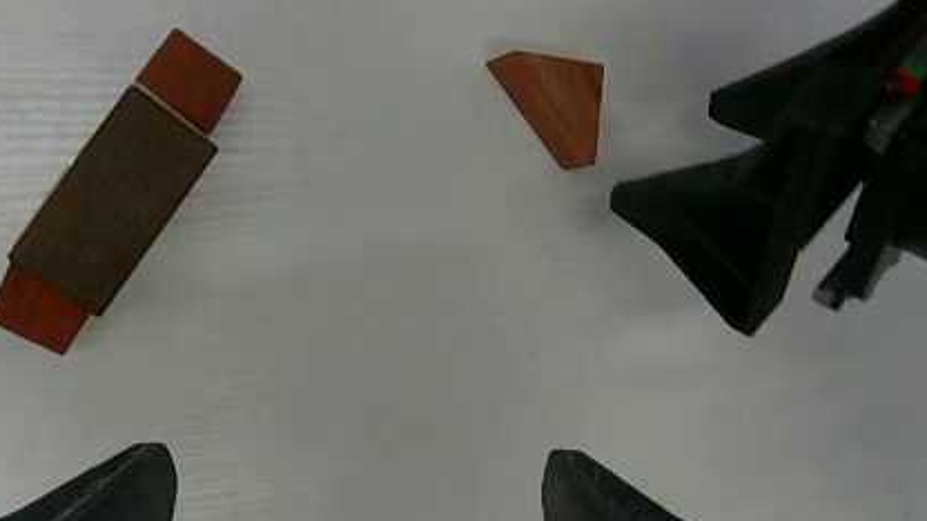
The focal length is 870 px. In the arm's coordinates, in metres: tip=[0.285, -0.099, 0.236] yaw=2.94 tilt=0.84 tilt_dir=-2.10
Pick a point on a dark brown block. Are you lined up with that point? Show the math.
Dark brown block: pixel (99, 223)
Spot straight below the gripper: (196, 356)
Gap right in the picture ≈ -0.038 m
Gap up in the picture ≈ 0.046 m
Picture right, in the arm's axes = (cos(yaw), sin(yaw)) = (cos(2.94), sin(2.94)) = (-0.980, 0.200)
Picture up, in the arm's axes = (-sin(yaw), cos(yaw)) = (-0.200, -0.980)
Move = gap right × picture right + gap up × picture up = -0.038 × (-0.980, 0.200) + 0.046 × (-0.200, -0.980) = (0.028, -0.053) m
Goal = tip + move = (0.285, -0.099) + (0.028, -0.053) = (0.313, -0.152) m
Length of the move = √(0.028² + (-0.053)²) = 0.060 m
Lined up (within 0.02 m)? 0.060 ≥ 0.02, so no
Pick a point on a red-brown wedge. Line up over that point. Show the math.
Red-brown wedge: pixel (551, 103)
Spot straight below the gripper: (196, 356)
Gap right in the picture ≈ 0.142 m
Gap up in the picture ≈ 0.105 m
Picture right, in the arm's axes = (cos(yaw), sin(yaw)) = (cos(2.94), sin(2.94)) = (-0.980, 0.200)
Picture up, in the arm's axes = (-sin(yaw), cos(yaw)) = (-0.200, -0.980)
Move = gap right × picture right + gap up × picture up = 0.142 × (-0.980, 0.200) + 0.105 × (-0.200, -0.980) = (-0.160, -0.074) m
Goal = tip + move = (0.285, -0.099) + (-0.160, -0.074) = (0.125, -0.173) m
Length of the move = √((-0.160)² + (-0.074)²) = 0.176 m
Lined up before the move (within 0.02 m)? 0.176 ≥ 0.02, so no
